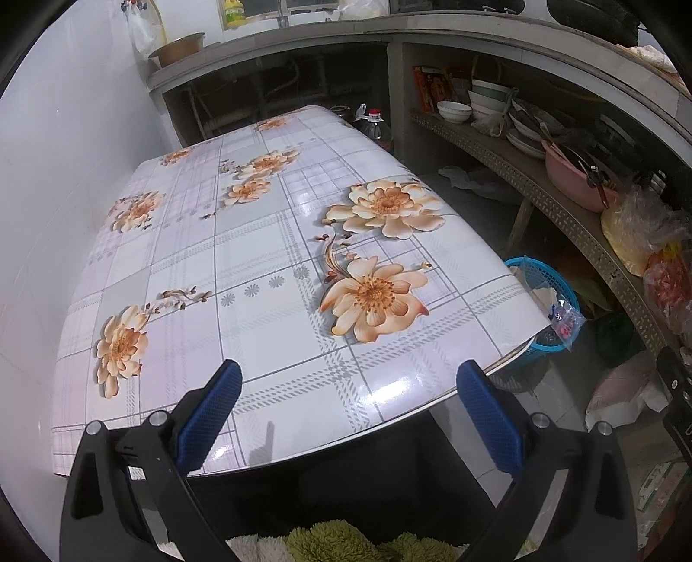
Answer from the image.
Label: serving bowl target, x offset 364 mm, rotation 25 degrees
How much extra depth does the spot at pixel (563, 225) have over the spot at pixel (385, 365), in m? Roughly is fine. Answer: 0.27 meters
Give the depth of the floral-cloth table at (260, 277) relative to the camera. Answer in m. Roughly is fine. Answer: 0.24 meters
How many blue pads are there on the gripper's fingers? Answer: Two
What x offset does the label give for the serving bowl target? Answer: 364 mm
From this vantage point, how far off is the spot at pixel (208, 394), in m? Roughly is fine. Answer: 0.08 meters
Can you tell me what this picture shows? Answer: A gripper with blue-padded fingers faces a table with a shiny floral covering, with a counter and shelves full of bowls, bags and other kitchen items around it.
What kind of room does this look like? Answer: It looks like a kitchen with a counter and storage shelves underneath.
